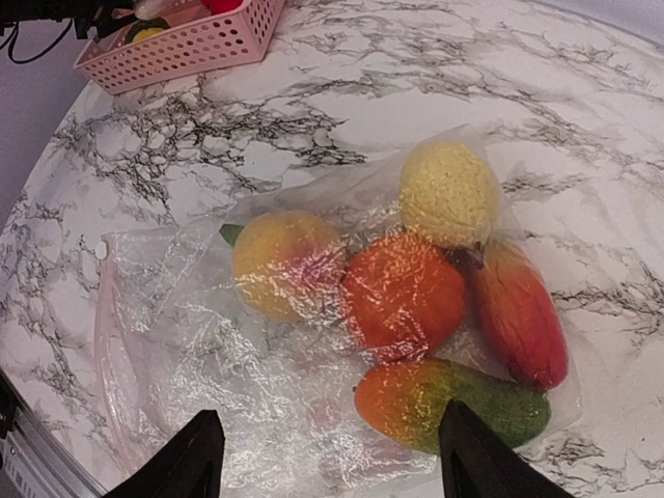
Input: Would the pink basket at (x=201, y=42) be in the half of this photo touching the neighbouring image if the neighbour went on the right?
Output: no
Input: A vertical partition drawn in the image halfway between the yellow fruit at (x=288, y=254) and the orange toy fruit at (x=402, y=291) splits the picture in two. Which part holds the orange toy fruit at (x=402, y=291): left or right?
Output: right
